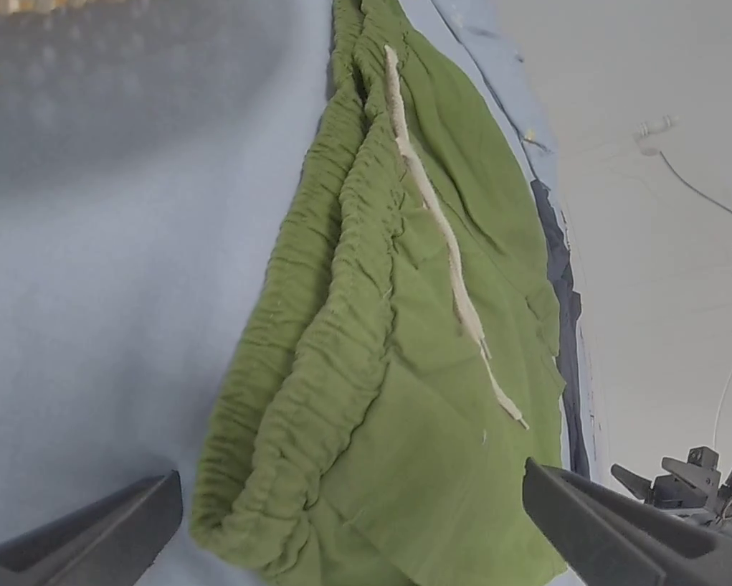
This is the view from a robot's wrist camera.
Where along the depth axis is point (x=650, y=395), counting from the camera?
87 cm
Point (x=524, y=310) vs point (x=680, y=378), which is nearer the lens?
point (x=524, y=310)
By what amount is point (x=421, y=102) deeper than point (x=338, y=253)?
8 cm
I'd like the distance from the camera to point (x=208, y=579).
8 cm
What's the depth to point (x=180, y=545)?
7 cm
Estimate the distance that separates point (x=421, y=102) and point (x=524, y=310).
21 cm
